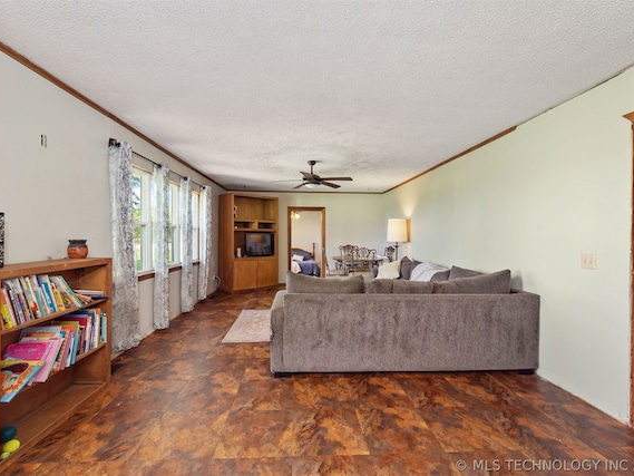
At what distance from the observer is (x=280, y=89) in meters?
2.40

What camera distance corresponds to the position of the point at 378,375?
9.36 ft

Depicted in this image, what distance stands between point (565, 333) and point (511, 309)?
0.41 meters

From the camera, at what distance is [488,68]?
2.08m

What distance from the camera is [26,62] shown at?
205 centimetres

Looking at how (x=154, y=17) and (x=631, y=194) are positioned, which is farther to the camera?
(x=631, y=194)

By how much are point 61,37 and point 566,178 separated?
147 inches

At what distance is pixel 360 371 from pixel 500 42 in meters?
2.66

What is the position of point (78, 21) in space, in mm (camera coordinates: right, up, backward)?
(-1273, 1153, -1637)

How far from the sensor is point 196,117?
301 centimetres

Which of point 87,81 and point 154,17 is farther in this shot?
point 87,81

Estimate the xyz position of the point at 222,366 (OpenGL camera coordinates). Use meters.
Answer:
(-0.92, -1.24, -2.99)

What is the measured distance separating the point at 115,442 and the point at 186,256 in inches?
129

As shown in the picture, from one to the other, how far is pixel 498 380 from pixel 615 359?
33.5 inches

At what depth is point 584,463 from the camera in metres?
1.77

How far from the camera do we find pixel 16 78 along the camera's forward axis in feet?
6.61

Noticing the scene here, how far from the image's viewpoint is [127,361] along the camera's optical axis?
10.1 ft

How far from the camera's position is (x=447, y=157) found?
451 cm

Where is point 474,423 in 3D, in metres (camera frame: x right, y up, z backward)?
(1.07, -1.27, -2.13)

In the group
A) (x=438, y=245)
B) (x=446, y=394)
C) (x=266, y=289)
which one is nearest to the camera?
(x=446, y=394)

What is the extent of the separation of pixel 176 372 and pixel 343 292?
1.72m

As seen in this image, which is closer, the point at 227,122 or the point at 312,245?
the point at 227,122

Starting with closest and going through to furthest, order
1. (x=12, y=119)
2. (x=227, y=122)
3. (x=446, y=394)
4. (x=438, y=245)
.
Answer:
(x=12, y=119) < (x=446, y=394) < (x=227, y=122) < (x=438, y=245)
